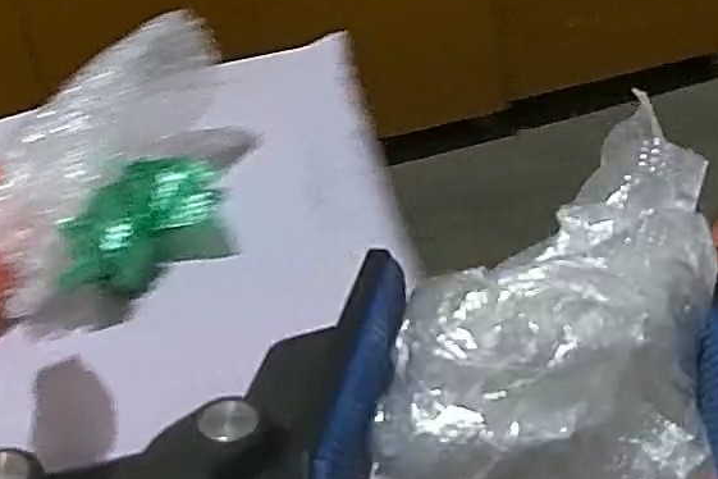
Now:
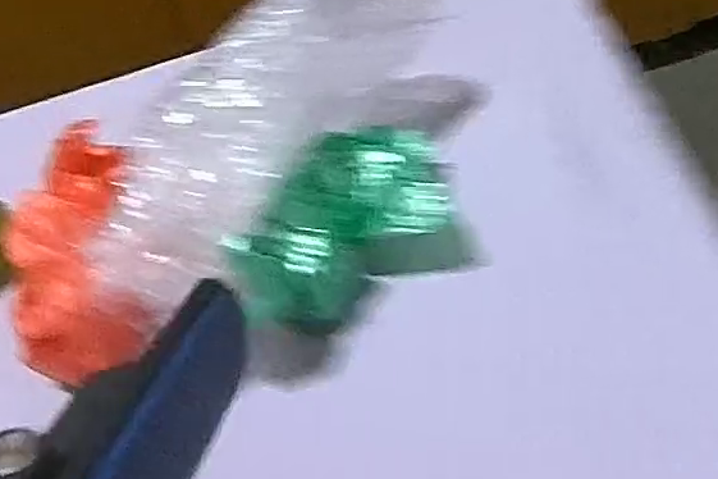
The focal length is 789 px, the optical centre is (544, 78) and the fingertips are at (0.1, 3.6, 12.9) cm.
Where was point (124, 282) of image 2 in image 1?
out of view
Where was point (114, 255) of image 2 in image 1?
out of view
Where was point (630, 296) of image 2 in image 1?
[325, 273]
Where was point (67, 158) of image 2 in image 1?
out of view
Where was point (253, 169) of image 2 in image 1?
[82, 175]
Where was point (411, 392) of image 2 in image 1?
[174, 333]
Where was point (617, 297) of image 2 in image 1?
[317, 274]
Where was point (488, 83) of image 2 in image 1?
[262, 133]
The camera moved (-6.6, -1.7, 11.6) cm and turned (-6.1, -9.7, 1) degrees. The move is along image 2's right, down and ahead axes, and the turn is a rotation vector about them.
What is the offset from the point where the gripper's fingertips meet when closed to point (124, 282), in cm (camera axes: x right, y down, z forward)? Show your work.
In image 1: out of view, so can't triangulate
Depth ≈ 22.0 cm
Right of the camera ≈ -13.4 cm
Down from the camera ≈ 6.5 cm
From the fingertips = (right, down, depth) - fingertips = (-13.4, 6.5, 22.0) - (0.1, 3.6, 12.9) = (-13.5, 2.9, 9.1) cm
If I closed now, would that point be between the fingertips? no
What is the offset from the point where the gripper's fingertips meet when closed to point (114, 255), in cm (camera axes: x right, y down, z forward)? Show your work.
In image 1: out of view, so can't triangulate
Depth ≈ 22.1 cm
Right of the camera ≈ -13.8 cm
Down from the camera ≈ 5.7 cm
From the fingertips = (right, down, depth) - fingertips = (-13.8, 5.7, 22.1) - (0.1, 3.6, 12.9) = (-13.9, 2.1, 9.2) cm
If I closed now, would that point be between the fingertips? no
